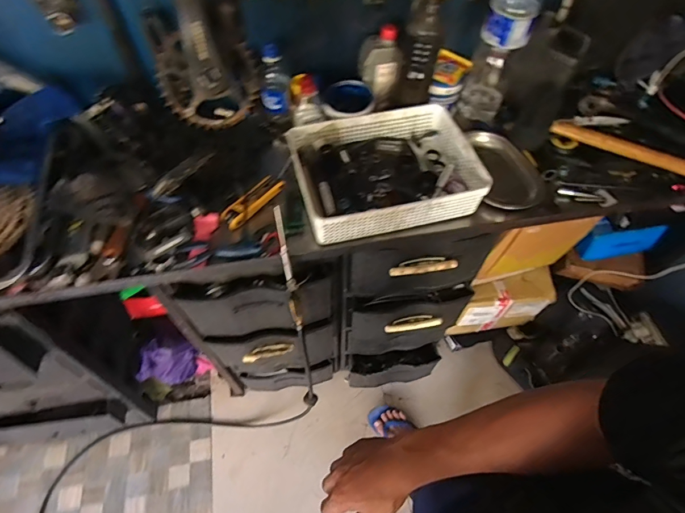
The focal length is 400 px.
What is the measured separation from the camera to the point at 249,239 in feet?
2.34

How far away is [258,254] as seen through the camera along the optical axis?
27.91 inches

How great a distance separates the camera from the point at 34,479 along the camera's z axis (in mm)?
1255

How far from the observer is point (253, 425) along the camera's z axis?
1343 millimetres

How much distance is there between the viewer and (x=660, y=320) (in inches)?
47.97

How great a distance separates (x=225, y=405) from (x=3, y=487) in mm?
710

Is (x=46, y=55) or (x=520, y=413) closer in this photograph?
(x=520, y=413)

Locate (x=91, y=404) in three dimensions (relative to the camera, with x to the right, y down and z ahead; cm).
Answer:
(-71.7, 42.4, 114.3)

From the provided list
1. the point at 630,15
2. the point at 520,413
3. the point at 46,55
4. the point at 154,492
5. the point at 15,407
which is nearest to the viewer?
the point at 520,413

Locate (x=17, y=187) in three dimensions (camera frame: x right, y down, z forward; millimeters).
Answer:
(-531, -113, 654)

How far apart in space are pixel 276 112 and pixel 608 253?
0.96 metres

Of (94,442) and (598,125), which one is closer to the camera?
(598,125)

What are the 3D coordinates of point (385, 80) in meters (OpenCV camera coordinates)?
(0.091, -0.369, 0.838)

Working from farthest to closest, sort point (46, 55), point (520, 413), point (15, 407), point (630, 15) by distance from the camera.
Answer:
1. point (15, 407)
2. point (630, 15)
3. point (46, 55)
4. point (520, 413)

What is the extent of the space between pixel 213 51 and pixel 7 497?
4.919ft

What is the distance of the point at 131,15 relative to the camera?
27.65 inches

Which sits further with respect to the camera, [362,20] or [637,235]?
[637,235]

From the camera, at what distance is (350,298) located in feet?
3.12

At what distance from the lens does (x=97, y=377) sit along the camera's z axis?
1.04 metres

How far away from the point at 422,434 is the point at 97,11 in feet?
2.74

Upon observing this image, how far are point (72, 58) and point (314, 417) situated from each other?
1.16 meters

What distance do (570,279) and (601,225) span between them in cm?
18.4

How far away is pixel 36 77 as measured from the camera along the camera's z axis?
746 millimetres
